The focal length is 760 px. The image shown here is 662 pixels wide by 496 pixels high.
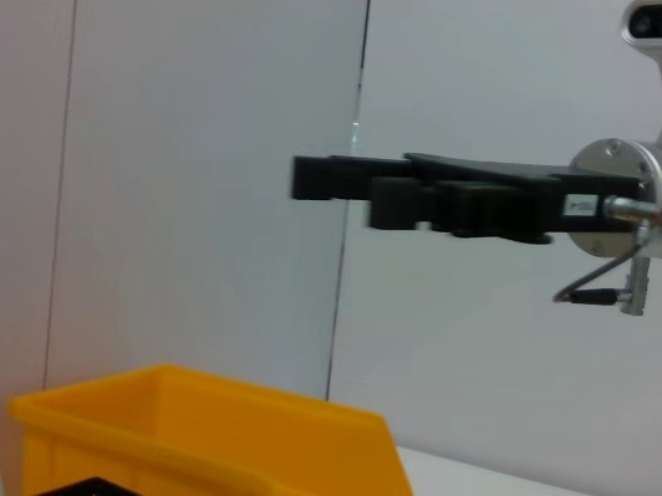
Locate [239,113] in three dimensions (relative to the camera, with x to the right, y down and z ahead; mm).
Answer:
(-80, -118, 662)

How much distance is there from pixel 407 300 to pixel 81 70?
0.444m

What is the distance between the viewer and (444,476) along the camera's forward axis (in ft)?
2.438

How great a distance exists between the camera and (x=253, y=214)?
69.8 cm

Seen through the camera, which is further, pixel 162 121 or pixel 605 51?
pixel 605 51

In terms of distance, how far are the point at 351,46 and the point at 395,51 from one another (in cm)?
4.8

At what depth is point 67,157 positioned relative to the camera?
0.501m

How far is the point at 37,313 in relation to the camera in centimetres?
49.5

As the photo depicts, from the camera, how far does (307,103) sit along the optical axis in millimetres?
761

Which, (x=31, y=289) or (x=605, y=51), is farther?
(x=605, y=51)

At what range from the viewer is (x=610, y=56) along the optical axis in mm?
731

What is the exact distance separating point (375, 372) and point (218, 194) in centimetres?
30.6

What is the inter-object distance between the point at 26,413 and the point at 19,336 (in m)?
0.062

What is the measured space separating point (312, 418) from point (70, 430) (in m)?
0.155

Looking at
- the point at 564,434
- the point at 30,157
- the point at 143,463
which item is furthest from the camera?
the point at 564,434

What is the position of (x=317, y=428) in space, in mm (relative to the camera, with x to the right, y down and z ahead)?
(-9, 120, 503)

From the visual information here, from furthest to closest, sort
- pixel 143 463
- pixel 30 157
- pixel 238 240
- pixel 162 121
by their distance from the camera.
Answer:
1. pixel 238 240
2. pixel 162 121
3. pixel 30 157
4. pixel 143 463

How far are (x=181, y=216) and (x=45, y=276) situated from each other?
13.7 cm

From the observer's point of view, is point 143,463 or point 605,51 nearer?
point 143,463

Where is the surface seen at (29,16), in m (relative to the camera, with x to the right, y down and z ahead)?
(-0.184, -0.141, 0.463)

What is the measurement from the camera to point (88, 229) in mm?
526

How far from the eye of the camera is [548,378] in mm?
762

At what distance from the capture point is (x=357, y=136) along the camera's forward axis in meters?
0.850
